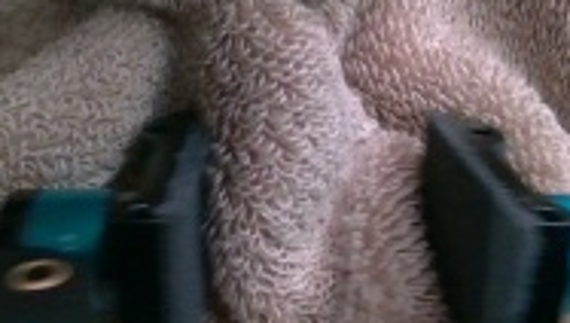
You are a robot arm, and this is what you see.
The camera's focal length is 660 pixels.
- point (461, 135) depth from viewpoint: 9.1 cm
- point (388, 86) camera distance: 10.3 cm
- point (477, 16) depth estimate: 10.3 cm
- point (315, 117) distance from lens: 9.1 cm
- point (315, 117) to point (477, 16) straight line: 3.3 cm
